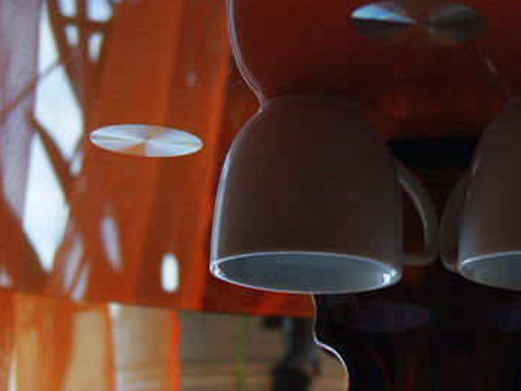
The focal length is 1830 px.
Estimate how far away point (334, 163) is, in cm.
73.9
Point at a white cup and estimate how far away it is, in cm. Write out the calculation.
Location: (313, 202)
Edge pixels: (220, 176), (436, 235)
Apparent size = √((436 - 220)² + (235 - 176)²) = 224 px
Real size ≈ 9.1 cm
Depth = focal length × real size / apparent size = 1830 × 9.1 / 224 = 74.3 cm
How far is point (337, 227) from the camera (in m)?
0.729
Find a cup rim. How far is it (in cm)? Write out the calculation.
Location: (306, 262)
Edge pixels: (210, 265), (400, 276)
Apparent size = √((400 - 210)² + (276 - 265)²) = 190 px
Real size ≈ 8.1 cm
Depth = focal length × real size / apparent size = 1830 × 8.1 / 190 = 78.0 cm
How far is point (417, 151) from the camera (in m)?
0.811
